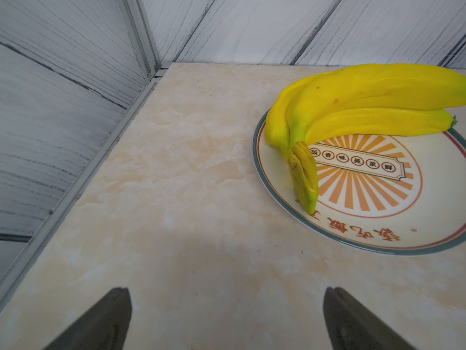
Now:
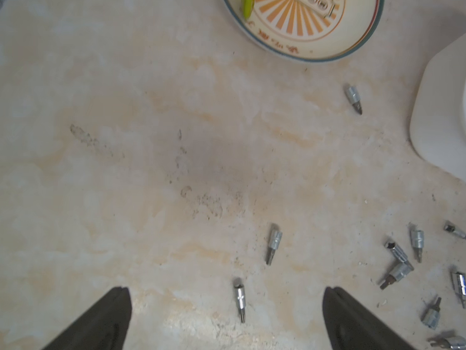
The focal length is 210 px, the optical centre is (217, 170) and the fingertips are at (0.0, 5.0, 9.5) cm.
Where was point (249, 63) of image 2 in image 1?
[328, 263]
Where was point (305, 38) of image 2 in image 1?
[391, 212]
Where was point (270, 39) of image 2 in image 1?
[348, 228]
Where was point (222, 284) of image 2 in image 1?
out of view
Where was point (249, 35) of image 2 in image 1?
[323, 234]
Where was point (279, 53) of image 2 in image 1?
[372, 249]
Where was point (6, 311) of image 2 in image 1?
out of view
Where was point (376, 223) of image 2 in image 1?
out of view
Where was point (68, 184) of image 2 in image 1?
out of view
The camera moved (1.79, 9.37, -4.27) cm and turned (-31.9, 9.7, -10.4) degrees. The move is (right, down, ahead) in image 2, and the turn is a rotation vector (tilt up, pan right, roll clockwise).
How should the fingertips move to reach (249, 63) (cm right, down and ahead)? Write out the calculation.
Same point in image 1: (328, 263)
Lens distortion: small, but non-square pixels can throw off triangulation
Depth ≈ 24.0 cm
Right of the camera ≈ 3.6 cm
Down from the camera ≈ -11.4 cm
From the fingertips = (right, down, depth) - fingertips = (3.6, -11.4, 24.0) - (0.0, 5.0, 9.5) = (3.6, -16.4, 14.5) cm
Would the fingertips close on that exact spot? no
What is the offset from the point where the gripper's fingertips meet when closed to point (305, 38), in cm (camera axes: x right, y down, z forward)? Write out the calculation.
Same point in image 1: (391, 212)
Lens distortion: small, but non-square pixels can throw off triangulation
Depth ≈ 24.7 cm
Right of the camera ≈ 10.3 cm
Down from the camera ≈ -14.5 cm
From the fingertips = (right, down, depth) - fingertips = (10.3, -14.5, 24.7) - (0.0, 5.0, 9.5) = (10.3, -19.5, 15.2) cm
Would the fingertips close on that exact spot? no
